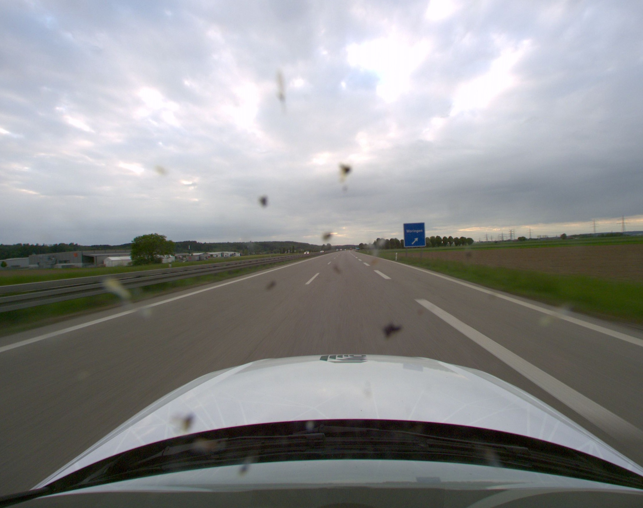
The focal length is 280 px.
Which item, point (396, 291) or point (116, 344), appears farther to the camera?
point (396, 291)

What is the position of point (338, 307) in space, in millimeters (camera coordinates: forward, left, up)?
(7550, -464, -1393)

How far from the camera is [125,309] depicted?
8307 millimetres

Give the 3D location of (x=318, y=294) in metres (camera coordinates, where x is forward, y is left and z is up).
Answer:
(9.80, 0.06, -1.36)

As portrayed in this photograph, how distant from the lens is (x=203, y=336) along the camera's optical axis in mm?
5329

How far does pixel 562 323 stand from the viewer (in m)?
5.29

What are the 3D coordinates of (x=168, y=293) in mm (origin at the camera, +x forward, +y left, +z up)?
(11072, 5724, -1454)

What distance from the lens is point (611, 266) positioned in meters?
25.3

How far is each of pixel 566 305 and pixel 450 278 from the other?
688 centimetres

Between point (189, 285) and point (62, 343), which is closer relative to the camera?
point (62, 343)

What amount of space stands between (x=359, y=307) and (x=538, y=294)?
5596mm

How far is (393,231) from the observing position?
3672 centimetres

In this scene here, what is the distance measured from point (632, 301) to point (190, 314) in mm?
10184

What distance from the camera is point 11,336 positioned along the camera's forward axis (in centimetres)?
590

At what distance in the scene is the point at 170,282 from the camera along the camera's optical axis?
1240 cm

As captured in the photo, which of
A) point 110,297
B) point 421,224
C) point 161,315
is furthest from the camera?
point 421,224

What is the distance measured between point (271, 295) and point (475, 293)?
6.80 m

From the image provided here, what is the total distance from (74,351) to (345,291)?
290 inches

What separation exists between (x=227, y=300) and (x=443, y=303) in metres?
6.50

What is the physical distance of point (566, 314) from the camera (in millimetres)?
6007

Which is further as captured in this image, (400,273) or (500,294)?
(400,273)

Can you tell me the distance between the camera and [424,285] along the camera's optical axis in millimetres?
11502

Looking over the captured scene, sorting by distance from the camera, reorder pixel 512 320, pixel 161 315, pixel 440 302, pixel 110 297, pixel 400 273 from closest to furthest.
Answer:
pixel 512 320, pixel 161 315, pixel 440 302, pixel 110 297, pixel 400 273
